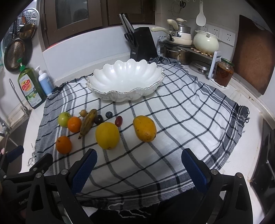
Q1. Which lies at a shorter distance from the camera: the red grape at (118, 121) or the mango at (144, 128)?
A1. The mango

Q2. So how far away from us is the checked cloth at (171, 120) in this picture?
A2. 28.5 centimeters

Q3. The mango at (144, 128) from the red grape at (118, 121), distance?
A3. 8.0 centimeters

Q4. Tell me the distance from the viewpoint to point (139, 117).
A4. 26.0 centimeters

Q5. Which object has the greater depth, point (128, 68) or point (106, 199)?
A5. Point (128, 68)

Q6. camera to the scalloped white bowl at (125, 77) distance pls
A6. 44.5 centimeters

